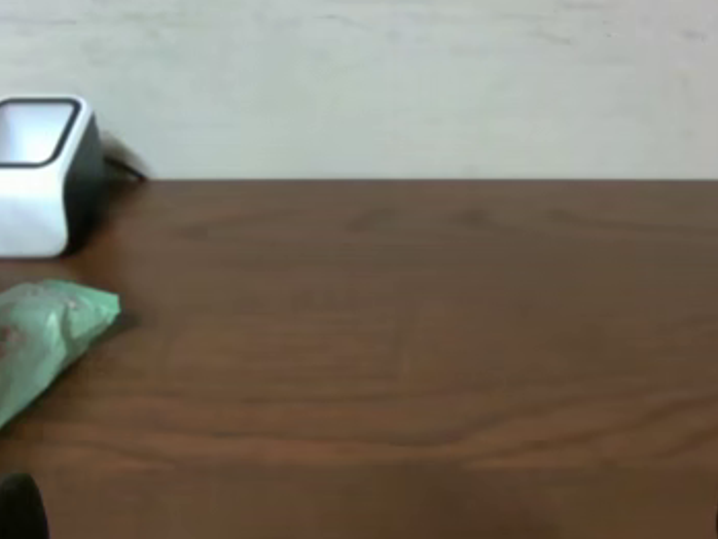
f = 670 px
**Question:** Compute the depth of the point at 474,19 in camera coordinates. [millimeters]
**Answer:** Approximately 546 millimeters.

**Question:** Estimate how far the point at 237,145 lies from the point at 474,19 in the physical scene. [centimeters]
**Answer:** Approximately 22.8 centimeters.

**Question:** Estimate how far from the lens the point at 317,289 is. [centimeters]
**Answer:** Approximately 45.1 centimeters.

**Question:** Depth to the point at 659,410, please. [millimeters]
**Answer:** Approximately 347 millimeters.

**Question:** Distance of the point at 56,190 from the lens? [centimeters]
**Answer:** Approximately 46.5 centimeters.

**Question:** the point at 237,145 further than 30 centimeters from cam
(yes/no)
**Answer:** Yes.

